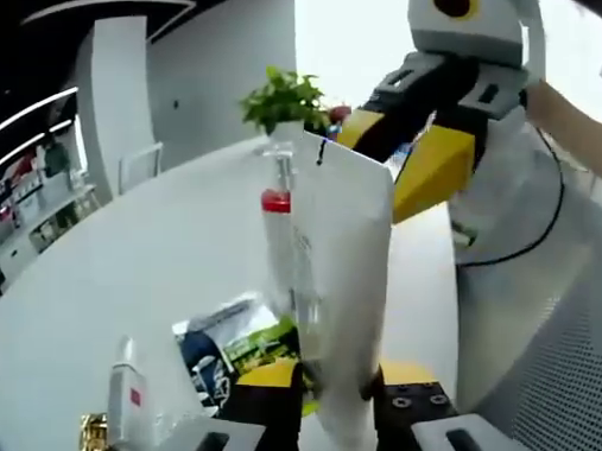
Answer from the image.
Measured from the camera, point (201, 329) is 24 centimeters away.
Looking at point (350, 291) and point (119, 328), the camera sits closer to point (350, 291).
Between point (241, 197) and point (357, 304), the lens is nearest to point (357, 304).
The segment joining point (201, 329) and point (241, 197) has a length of 39 centimeters.
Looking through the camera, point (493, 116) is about 8 centimeters away.
